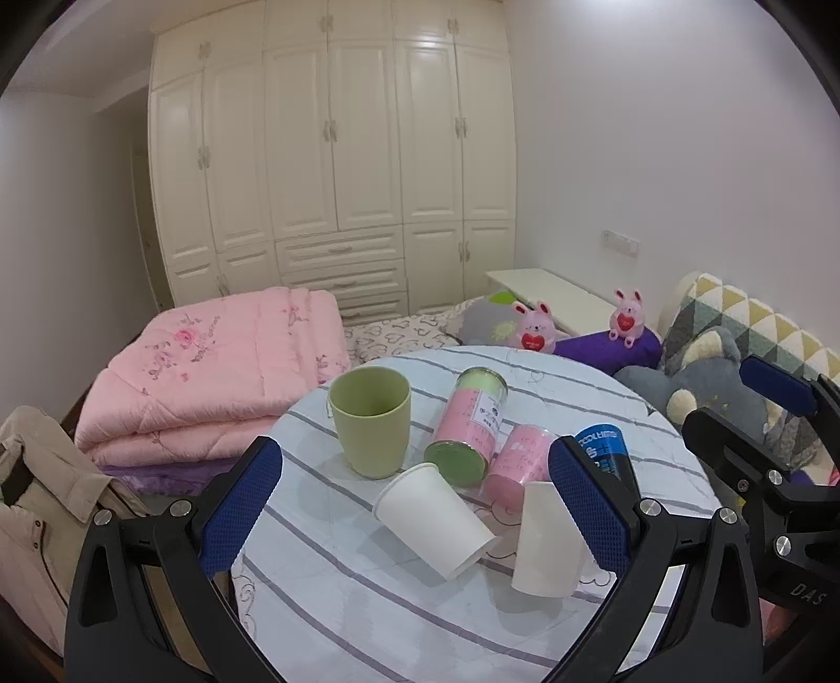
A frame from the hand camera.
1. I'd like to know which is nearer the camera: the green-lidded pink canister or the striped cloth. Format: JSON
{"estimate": "striped cloth"}
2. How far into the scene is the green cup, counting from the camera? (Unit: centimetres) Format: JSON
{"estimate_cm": 27.0}
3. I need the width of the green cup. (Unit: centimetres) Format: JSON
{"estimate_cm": 7.1}
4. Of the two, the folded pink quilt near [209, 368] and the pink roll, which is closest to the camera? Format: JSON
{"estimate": "pink roll"}
